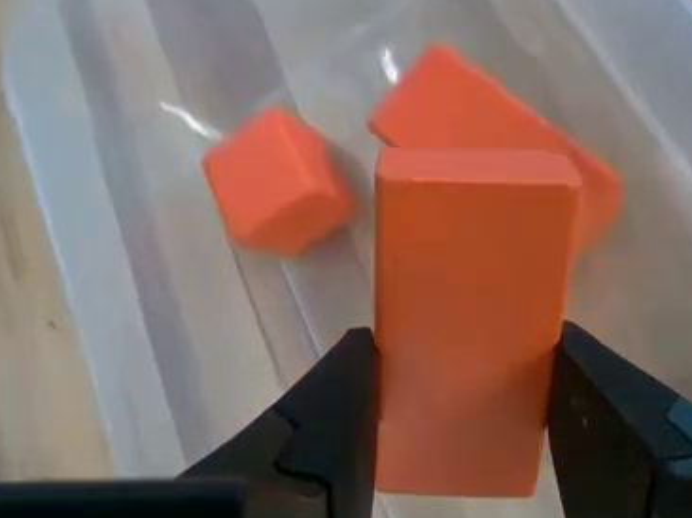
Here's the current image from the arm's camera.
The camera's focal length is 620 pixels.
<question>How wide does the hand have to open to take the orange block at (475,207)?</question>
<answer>28 mm</answer>
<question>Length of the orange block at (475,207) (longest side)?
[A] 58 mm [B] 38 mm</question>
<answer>[A]</answer>
